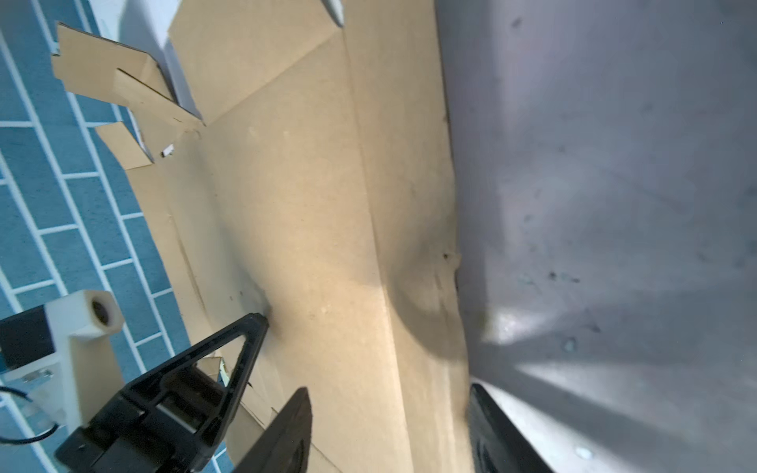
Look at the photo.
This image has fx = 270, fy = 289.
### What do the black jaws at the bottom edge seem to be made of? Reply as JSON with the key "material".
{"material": "plastic or rubber"}

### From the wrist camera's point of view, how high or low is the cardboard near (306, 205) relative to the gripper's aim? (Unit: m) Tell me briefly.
A correction of 0.044 m up.

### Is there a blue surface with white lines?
Yes, on the left.

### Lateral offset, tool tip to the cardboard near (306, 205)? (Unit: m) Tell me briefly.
Looks like 0.038 m to the left.

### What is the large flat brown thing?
A piece of cardboard.

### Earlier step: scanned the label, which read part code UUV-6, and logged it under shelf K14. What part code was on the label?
The part code on the label was UUV-6.

